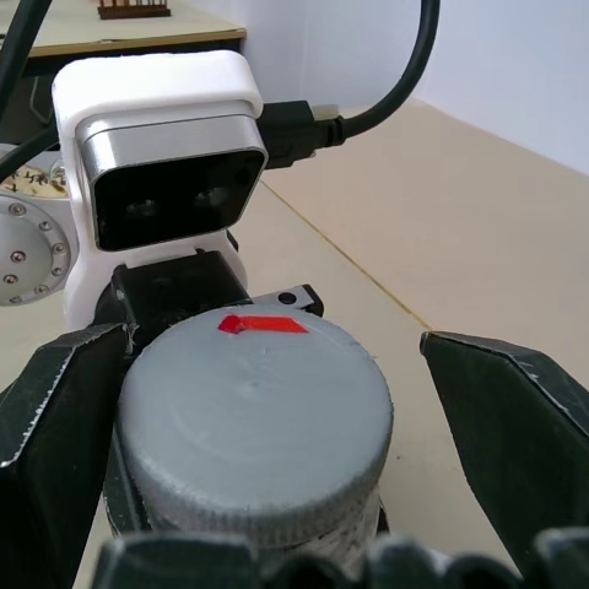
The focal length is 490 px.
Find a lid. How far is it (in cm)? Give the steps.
Location: (255, 419)
Opposite edges: (121, 400), (388, 447)
Size in pixels = sqrt((388 - 121)**2 + (447 - 400)**2) = 271 px
Actual size ~ 4.6 cm
Depth = focal length * actual size / size in pixels = 490 * 4.6 / 271 = 8.3 cm
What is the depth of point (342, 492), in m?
0.07
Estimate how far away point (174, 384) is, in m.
0.09
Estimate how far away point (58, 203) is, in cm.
19.2
